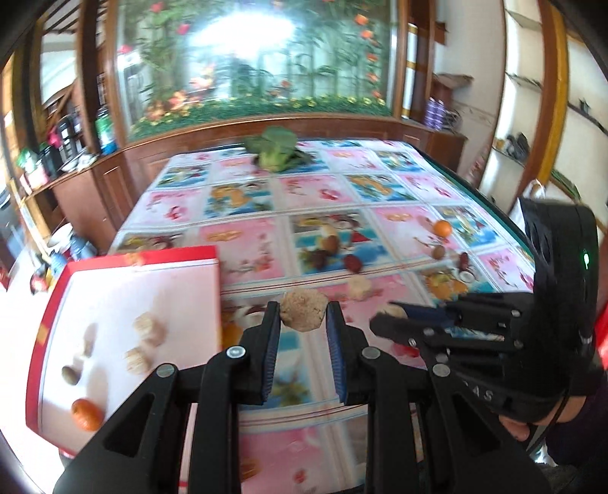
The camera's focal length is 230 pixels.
- How far does the camera sit from the spot at pixel <339, 375> (millimetres)?
= 74
- How far away does the spot at pixel <190, 345> sit from the point where this was shot (millimetres)?
= 197
- Range to the red tray (millimetres)? Not visible? Then just say absent.
= 247
